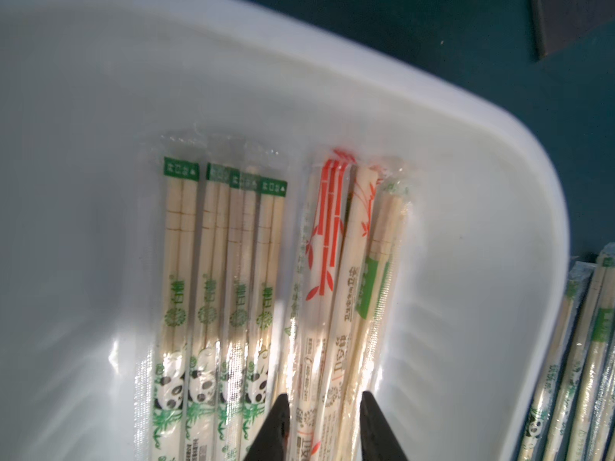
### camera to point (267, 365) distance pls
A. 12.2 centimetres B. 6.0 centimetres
A.

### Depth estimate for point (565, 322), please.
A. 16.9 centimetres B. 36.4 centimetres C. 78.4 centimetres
A.

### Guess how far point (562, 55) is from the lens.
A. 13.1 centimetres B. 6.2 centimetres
A.

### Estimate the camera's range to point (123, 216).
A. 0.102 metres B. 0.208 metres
A.

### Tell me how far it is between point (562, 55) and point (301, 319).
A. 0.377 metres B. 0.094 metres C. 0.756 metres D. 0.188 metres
D.

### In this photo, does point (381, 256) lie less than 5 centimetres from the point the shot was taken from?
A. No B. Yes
A.

